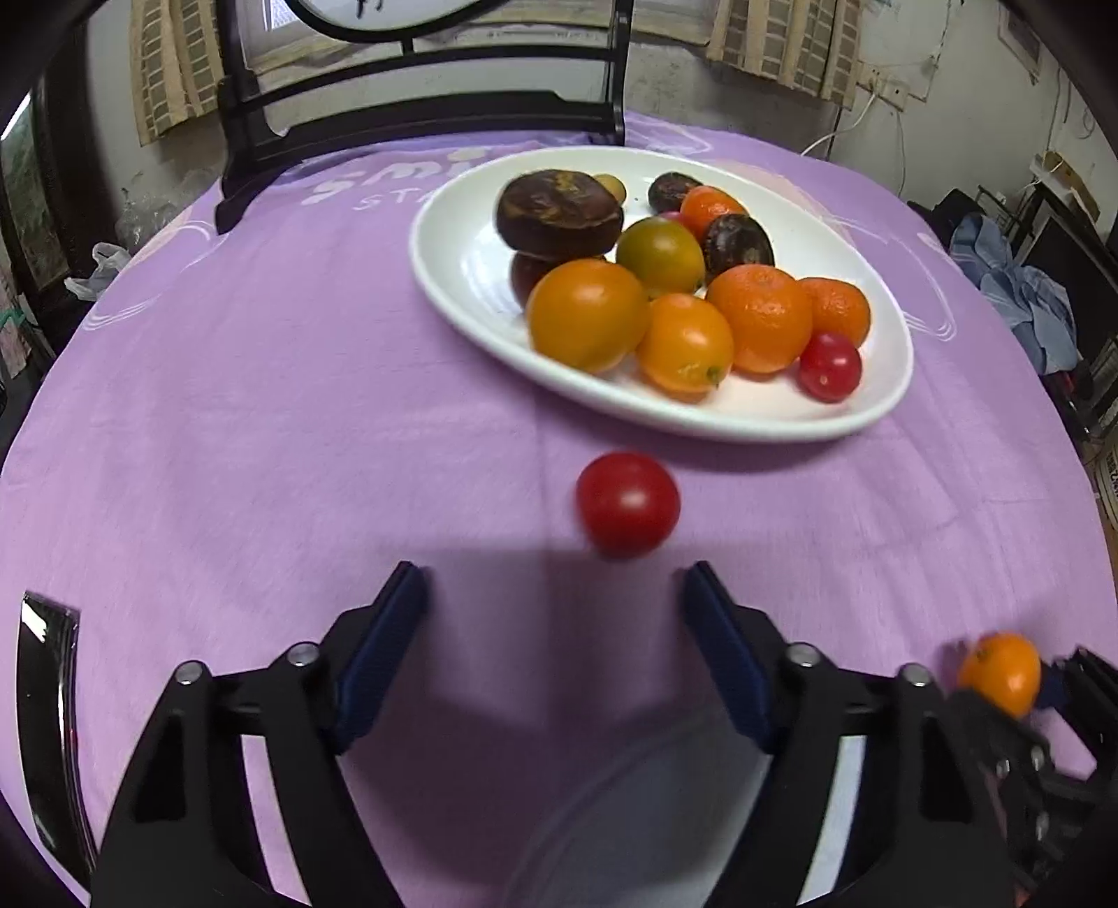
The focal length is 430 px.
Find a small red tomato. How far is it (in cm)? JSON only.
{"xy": [627, 496], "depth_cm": 11.1}
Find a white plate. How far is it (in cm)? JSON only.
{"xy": [460, 256], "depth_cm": 18.4}
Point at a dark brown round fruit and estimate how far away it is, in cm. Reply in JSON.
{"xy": [557, 216], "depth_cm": 11.6}
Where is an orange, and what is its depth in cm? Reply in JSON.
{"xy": [766, 310], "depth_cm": 13.7}
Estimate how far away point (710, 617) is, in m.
0.095
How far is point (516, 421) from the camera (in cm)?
15.1
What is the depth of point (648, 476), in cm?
11.3
